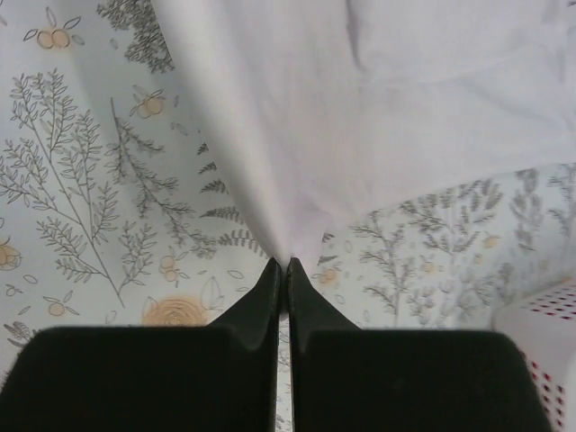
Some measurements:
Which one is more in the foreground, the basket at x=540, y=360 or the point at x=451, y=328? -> the basket at x=540, y=360
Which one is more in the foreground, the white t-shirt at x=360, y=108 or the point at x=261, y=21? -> the point at x=261, y=21
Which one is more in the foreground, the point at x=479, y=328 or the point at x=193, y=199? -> the point at x=193, y=199
